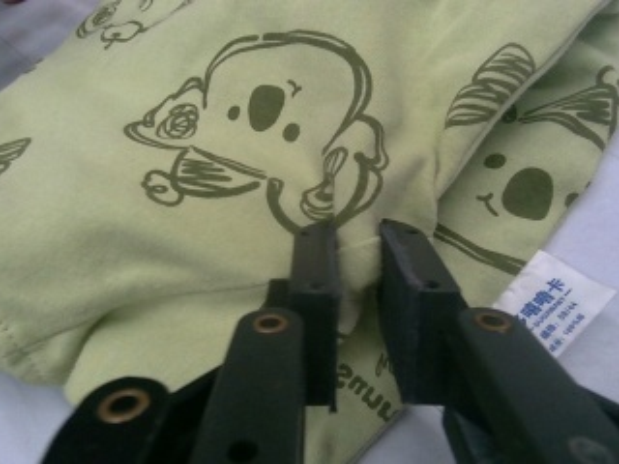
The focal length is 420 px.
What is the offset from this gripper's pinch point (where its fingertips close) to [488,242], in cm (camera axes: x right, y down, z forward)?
(4.2, -0.3, 1.0)

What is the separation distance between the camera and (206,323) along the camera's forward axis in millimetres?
100

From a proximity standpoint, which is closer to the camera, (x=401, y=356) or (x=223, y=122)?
(x=401, y=356)

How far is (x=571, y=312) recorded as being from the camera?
0.109 metres

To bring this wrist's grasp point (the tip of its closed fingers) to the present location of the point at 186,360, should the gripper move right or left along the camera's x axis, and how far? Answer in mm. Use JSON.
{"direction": "left", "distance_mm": 39}

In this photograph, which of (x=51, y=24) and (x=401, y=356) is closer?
(x=401, y=356)

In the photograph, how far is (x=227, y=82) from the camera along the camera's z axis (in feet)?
0.444

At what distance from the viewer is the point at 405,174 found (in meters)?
0.097

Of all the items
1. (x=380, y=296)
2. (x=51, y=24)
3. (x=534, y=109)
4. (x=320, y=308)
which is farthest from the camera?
(x=51, y=24)

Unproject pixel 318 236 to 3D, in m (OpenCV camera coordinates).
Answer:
(0.002, 0.001, 0.093)

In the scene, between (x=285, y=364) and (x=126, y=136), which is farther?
(x=126, y=136)

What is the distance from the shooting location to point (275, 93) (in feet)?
0.401

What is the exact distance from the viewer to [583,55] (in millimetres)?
120

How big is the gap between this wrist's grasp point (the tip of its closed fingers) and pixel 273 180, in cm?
2.8

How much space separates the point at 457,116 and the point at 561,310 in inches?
2.32

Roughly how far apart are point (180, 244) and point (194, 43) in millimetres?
88

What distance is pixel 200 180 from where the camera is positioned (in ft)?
0.371

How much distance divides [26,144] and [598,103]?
189 mm

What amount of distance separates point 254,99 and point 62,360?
0.091 m

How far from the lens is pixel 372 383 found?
0.097m

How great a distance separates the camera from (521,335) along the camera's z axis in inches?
2.53

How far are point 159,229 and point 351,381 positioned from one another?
58 millimetres

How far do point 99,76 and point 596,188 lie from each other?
7.25 inches

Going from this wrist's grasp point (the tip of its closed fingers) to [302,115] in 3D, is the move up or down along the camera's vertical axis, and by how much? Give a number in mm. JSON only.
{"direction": "up", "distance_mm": 38}

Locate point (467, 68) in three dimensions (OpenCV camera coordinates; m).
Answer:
(0.038, -0.040, 0.101)

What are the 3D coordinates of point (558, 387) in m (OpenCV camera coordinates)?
(0.032, 0.020, 0.053)

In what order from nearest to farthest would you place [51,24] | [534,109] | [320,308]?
1. [320,308]
2. [534,109]
3. [51,24]
